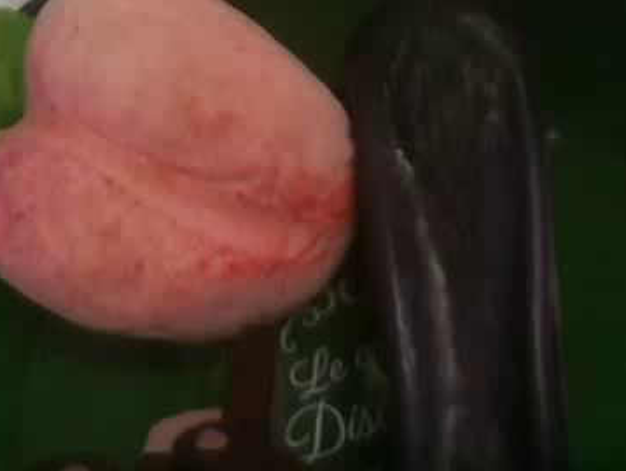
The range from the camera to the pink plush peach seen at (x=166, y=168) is 0.187 meters.
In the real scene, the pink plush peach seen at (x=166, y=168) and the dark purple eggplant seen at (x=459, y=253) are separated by 0.055 meters, point to point.
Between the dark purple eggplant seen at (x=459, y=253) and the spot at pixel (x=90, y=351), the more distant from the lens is the spot at pixel (x=90, y=351).
